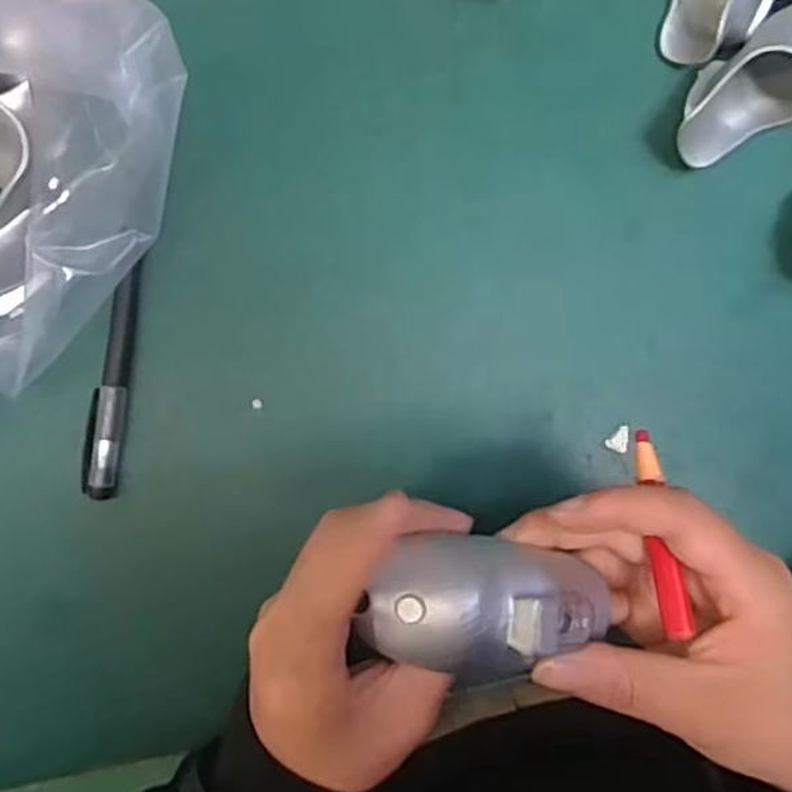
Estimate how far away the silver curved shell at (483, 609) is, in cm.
23.6
